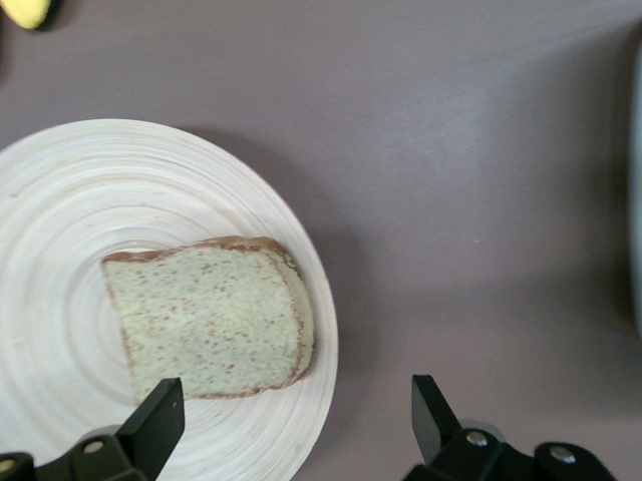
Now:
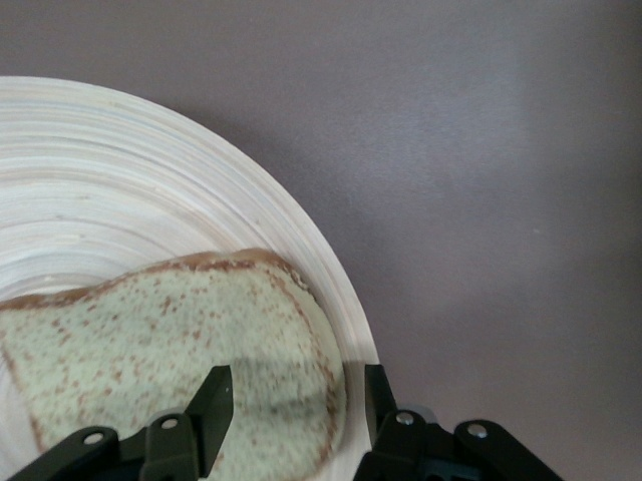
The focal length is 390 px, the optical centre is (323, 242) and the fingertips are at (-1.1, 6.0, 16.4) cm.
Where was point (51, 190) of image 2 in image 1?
[140, 187]
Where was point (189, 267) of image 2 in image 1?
[220, 246]
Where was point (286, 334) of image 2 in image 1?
[276, 294]
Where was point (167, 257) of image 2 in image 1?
[208, 236]
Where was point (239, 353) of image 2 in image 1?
[247, 303]
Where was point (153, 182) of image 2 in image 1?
[203, 188]
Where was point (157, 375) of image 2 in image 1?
[197, 311]
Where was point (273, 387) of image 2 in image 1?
[265, 327]
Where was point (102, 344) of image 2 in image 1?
[165, 288]
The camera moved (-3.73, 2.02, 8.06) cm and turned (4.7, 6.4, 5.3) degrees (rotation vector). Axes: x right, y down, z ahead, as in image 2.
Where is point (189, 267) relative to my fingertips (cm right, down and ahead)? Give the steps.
Same point in image 1: (220, 246)
Lens distortion: small
Without the rotation = (220, 246) rotated by (-4.7, -6.4, -5.3) degrees = (173, 291)
Disparity in y = 291 − 267 = 24 px
Pixels from centre = 291 − 242 = 49 px
Depth = (focal length × move down − pixels from centre × move ahead) ÷ disparity = (390 × 2.02 − 49 × 8.06) ÷ 24 = (787.8 − 394.94) ÷ 24 = 392.86 ÷ 24 = 16.4 cm
Right of the camera = (x − centre x) × depth ÷ focal length = (189 − 323) × 16.4 ÷ 390 = -5.6 cm
Down from the camera = (y − centre y) × depth ÷ focal length = (267 − 242) × 16.4 ÷ 390 = 1.1 cm
From the fingertips = (right, down, depth) − fingertips = (-5.6, 1.1, 16.4) − (-1.1, 6.0, 16.4) = (-4.5, -4.9, 0.0) cm
Between the fingers? no
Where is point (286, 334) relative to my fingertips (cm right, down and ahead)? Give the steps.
Same point in image 1: (276, 294)
Lens distortion: small
Without the rotation = (276, 294) rotated by (-4.7, -6.4, -5.3) degrees = (237, 335)
Disparity in x = 237 − 286 = -49 px
Pixels from centre = 237 − 323 = -86 px
Depth = (focal length × move right − pixels from centre × move ahead) ÷ disparity = (390 × (-3.73) − (-86) × 8.06) ÷ (-49) = (-1454.7 − (-693.16)) ÷ (-49) = -761.54 ÷ (-49) = 15.5 cm
Right of the camera = (x − centre x) × depth ÷ focal length = (286 − 323) × 15.5 ÷ 390 = -1.5 cm
Down from the camera = (y − centre y) × depth ÷ focal length = (334 − 242) × 15.5 ÷ 390 = 3.7 cm
From the fingertips = (right, down, depth) − fingertips = (-1.5, 3.7, 15.5) − (-1.1, 6.0, 16.4) = (-0.4, -2.3, -0.9) cm
Between the fingers? no
